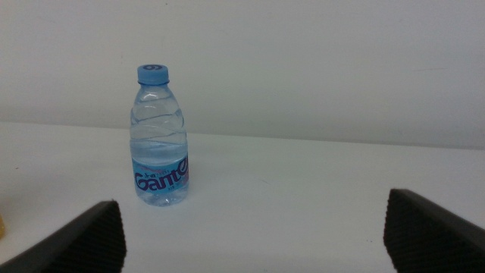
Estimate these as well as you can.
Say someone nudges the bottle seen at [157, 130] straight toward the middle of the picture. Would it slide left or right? right
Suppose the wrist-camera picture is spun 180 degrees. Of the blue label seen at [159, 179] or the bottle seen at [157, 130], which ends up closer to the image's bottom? the bottle
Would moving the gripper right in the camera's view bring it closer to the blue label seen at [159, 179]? no
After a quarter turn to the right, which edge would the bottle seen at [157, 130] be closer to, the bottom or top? top
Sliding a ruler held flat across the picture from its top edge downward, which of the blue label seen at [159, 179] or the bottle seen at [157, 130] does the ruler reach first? the bottle
